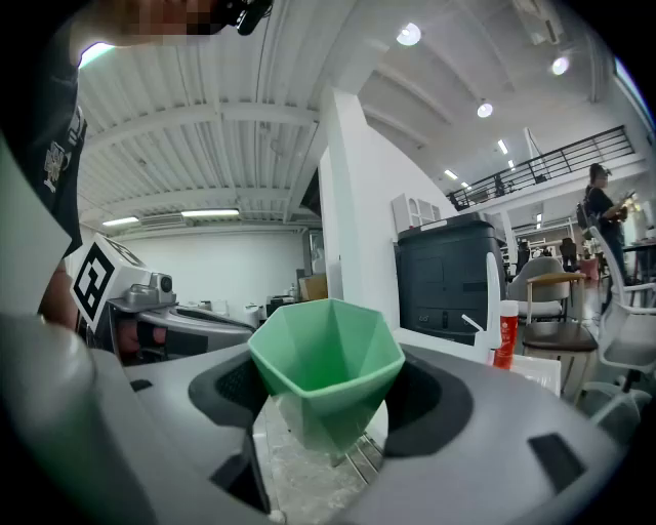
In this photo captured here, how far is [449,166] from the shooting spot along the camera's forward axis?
416.9 centimetres

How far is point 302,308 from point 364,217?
2.497ft

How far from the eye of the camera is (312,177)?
226.1 centimetres

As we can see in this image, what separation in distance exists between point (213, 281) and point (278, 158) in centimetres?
327.6

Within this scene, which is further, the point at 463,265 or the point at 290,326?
the point at 463,265

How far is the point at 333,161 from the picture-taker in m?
0.926

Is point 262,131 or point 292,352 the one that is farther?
point 262,131

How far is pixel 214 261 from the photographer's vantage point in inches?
136.69

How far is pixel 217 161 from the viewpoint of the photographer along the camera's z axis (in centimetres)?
177.5

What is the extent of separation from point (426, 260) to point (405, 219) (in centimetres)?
153.6

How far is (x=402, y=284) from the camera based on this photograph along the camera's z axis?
33.75 inches

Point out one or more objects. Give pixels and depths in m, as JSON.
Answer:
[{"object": "green cup", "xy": [326, 367], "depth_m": 0.101}]

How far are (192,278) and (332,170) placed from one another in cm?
429.7

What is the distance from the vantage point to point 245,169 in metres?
2.108

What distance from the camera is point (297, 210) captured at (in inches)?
133.14

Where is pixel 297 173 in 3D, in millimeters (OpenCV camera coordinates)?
(-464, -1404, 2155)

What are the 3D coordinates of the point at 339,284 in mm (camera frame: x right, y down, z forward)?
(131, 216, 1701)

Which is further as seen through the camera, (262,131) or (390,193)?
(390,193)
